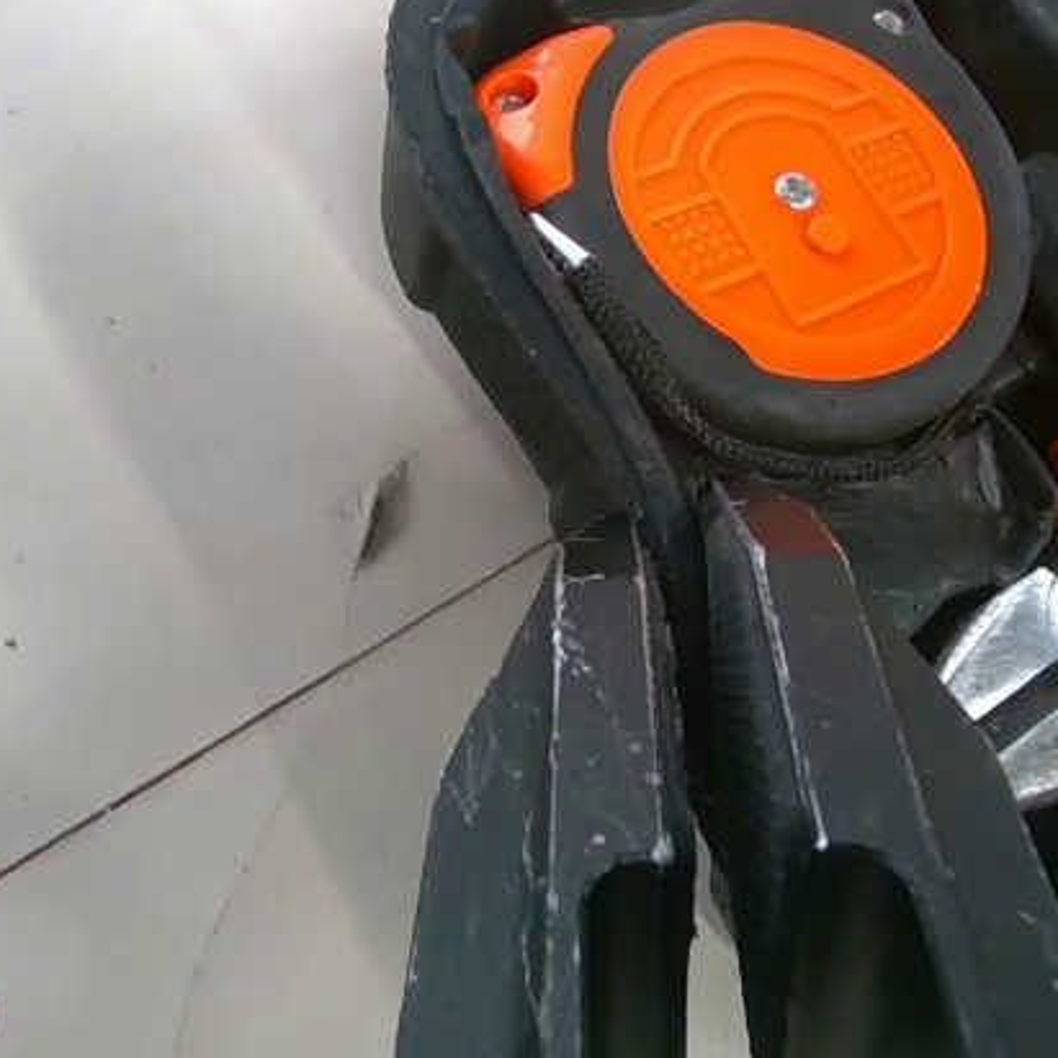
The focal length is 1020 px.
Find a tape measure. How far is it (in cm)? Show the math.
Position in the image: (781, 171)
Endpoints: (657, 19), (938, 413)
Span in the image = √((938 − 657)² + (413 − 19)²) = 484 px
True span ≈ 5.0 cm
Distance = focal length × true span / span in the image = 1020 × 5.0 / 484 = 10.5 cm
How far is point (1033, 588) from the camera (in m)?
0.102
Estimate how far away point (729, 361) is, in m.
0.094
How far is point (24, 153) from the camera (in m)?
0.128
